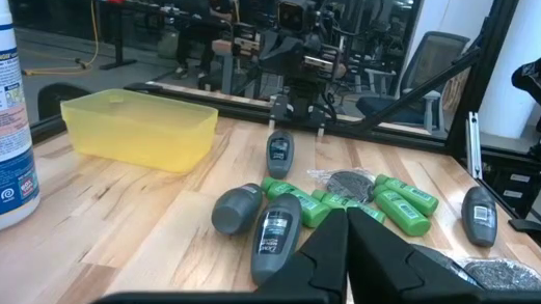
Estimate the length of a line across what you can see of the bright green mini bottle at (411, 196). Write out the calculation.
Physical size ≈ 10.2 cm
Opposite edges: (376, 177), (436, 209)
Size in pixels = √((436 - 376)² + (209 - 177)²) = 68 px
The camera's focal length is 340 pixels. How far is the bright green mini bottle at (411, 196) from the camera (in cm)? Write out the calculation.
Depth = focal length · physical size / size in pixels = 340 · 10.2 / 68 = 51.0 cm
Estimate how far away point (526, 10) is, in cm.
357.6
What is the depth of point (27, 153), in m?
0.321
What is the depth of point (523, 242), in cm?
47.5
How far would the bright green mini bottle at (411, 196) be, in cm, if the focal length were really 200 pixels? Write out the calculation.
Depth = focal length · physical size / size in pixels = 200 · 10.2 / 68 = 30.0 cm
